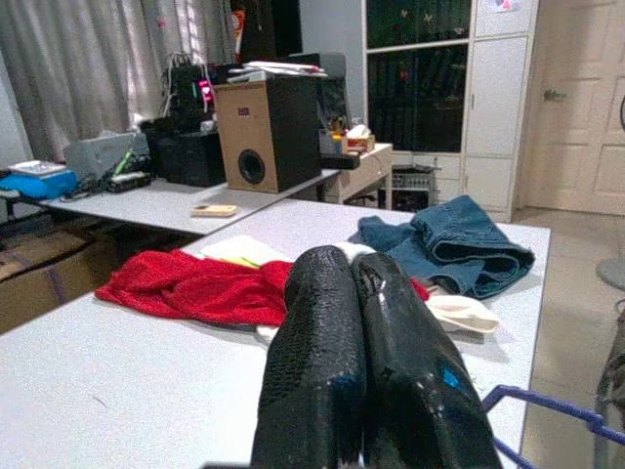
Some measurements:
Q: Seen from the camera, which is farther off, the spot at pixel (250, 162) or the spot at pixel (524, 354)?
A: spot at pixel (250, 162)
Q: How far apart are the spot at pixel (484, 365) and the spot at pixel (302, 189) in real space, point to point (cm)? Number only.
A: 89.8
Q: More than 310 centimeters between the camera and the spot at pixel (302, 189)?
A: no
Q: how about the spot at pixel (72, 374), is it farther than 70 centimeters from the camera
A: no
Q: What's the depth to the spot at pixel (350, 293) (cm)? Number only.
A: 7.7
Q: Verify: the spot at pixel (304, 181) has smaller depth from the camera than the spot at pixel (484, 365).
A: no
